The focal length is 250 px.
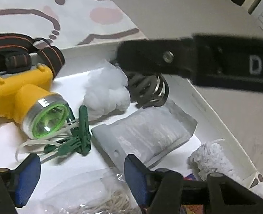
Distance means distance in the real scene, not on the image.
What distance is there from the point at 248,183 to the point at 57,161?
0.254m

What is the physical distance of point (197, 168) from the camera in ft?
1.061

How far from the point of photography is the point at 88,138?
0.263 m

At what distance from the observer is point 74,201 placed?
22.8 centimetres

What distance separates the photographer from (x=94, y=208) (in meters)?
0.214

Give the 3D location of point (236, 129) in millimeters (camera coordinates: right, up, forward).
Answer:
(213, -44, 462)

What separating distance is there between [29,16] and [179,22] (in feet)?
1.384

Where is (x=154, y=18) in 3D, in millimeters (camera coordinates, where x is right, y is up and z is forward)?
(64, 218, 589)

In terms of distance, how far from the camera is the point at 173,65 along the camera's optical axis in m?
0.103

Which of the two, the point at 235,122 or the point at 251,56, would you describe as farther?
the point at 235,122

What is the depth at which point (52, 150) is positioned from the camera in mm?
244

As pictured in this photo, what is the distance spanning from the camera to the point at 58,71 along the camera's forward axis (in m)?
0.286

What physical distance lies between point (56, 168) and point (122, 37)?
27.5cm

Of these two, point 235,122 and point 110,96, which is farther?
point 235,122

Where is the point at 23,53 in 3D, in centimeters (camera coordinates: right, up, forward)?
(-11.2, 5.7, 23.8)

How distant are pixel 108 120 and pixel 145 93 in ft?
0.232

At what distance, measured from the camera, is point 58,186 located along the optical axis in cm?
23.1

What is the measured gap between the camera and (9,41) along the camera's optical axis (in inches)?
8.96

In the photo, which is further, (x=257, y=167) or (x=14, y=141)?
(x=257, y=167)

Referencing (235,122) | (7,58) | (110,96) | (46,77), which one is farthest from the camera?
(235,122)

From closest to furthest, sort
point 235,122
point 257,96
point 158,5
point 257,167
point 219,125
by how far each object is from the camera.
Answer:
point 219,125 < point 257,167 < point 235,122 < point 257,96 < point 158,5

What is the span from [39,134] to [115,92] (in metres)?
0.112

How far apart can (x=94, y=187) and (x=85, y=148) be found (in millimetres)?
44
